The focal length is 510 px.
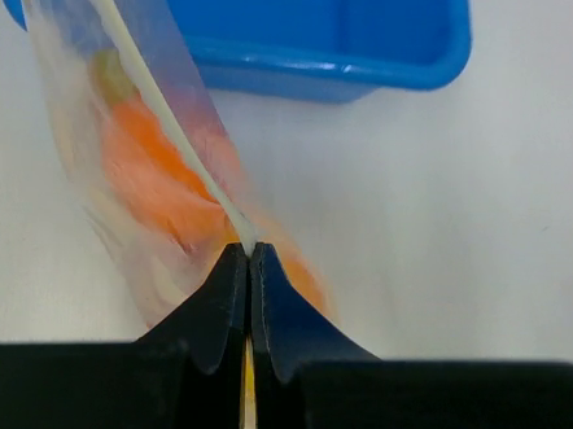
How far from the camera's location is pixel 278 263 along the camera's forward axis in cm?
12.7

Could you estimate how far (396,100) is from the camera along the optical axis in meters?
0.476

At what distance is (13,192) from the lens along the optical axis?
1.207 ft

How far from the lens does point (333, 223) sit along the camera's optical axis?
0.439 meters

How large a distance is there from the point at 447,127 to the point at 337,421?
0.488 metres

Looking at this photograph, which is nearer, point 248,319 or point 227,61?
point 248,319

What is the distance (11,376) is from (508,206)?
0.514m

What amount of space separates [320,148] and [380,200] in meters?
0.070

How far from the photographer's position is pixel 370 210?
1.480ft

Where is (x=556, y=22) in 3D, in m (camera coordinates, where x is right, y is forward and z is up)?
(0.286, 0.548, 0.204)

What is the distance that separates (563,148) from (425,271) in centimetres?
20.4

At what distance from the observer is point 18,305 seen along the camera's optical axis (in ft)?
1.175

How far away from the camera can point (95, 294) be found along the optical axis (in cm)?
37.5

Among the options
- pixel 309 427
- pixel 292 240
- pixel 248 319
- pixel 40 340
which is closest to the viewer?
pixel 309 427

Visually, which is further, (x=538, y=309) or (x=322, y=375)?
(x=538, y=309)

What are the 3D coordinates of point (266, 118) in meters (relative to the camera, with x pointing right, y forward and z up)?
(-0.018, 0.436, 0.083)

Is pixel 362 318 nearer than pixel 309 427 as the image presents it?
No

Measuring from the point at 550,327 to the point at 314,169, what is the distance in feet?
0.865

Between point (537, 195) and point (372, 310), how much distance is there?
0.207 m

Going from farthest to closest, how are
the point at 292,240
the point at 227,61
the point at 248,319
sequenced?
1. the point at 292,240
2. the point at 227,61
3. the point at 248,319

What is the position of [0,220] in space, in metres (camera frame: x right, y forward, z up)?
(-0.214, 0.362, -0.005)

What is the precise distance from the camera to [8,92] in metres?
0.377

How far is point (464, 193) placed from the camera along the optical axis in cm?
48.2
